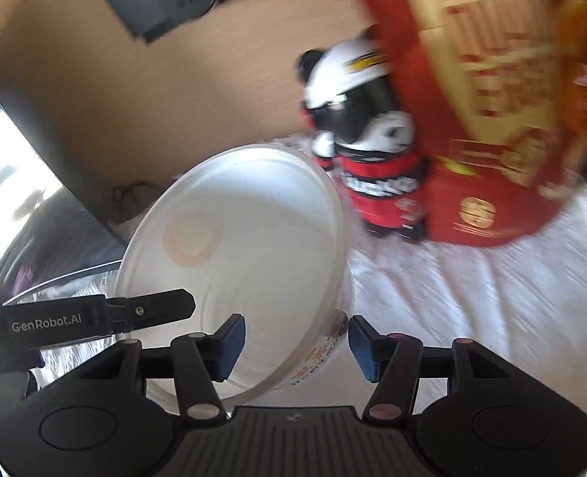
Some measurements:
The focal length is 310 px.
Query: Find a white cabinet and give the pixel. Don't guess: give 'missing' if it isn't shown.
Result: missing
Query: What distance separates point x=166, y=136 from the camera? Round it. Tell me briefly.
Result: Looks like 0.40 metres.
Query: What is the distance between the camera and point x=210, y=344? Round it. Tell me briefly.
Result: Maybe 0.10 metres.
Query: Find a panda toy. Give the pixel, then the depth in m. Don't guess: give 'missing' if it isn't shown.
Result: x=369, y=156, 0.24 metres
